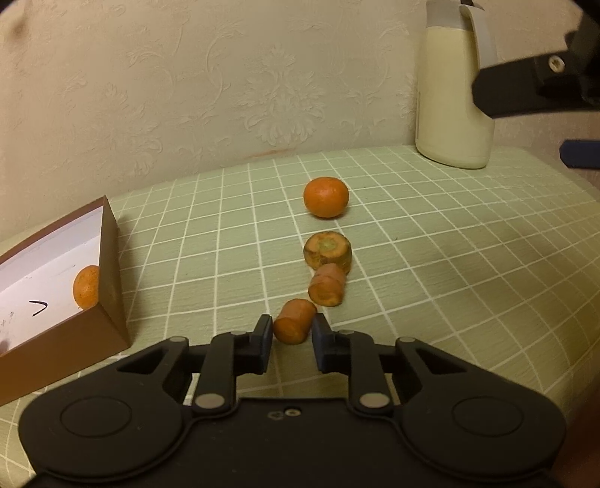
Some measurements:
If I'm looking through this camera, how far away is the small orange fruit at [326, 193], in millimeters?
about 250 millimeters
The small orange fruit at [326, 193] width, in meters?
about 0.043 meters
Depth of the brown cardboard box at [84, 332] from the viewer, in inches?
about 5.5 inches
